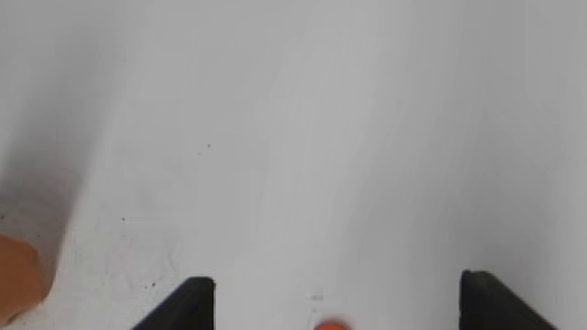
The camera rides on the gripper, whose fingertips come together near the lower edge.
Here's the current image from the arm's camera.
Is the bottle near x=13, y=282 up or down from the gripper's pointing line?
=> Down.
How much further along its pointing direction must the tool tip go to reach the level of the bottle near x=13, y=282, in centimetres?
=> 19.3 centimetres.
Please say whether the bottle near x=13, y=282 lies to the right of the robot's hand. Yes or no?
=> No
